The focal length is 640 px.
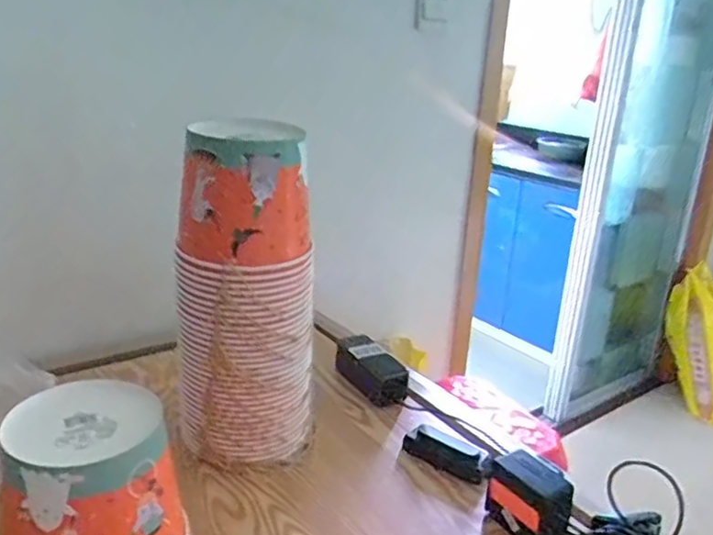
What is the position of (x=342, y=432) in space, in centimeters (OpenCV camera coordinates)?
(-1.8, 21.7, 84.3)

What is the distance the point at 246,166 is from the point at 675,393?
219.0 cm

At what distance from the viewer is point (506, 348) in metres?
2.721

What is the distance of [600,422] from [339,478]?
73.48 inches

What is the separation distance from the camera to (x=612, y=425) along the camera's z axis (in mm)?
2367

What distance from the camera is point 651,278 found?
7.053 ft

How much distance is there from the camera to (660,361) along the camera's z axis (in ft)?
7.526

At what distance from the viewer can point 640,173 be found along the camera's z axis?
2.182 metres

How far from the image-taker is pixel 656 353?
228.8 cm

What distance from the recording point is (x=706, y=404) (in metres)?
2.366

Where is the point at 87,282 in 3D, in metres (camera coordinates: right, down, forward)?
(-0.440, 0.024, 1.035)

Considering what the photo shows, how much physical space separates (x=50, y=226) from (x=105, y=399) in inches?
20.80

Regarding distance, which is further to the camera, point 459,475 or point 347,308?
point 347,308

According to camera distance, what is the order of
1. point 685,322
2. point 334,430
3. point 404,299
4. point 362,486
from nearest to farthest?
point 362,486
point 334,430
point 404,299
point 685,322

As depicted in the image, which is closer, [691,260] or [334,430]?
[334,430]

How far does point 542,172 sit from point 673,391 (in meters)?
0.928

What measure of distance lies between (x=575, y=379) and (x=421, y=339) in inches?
25.72

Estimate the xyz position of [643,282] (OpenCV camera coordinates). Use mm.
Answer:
(957, 48, 2172)

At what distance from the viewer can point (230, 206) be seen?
2.143ft

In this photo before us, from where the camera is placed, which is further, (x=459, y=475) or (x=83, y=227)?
(x=83, y=227)

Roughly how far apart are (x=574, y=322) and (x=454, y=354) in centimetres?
47.6

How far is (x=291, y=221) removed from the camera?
0.697m

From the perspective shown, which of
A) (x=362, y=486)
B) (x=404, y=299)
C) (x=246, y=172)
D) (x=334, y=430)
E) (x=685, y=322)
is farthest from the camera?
(x=685, y=322)
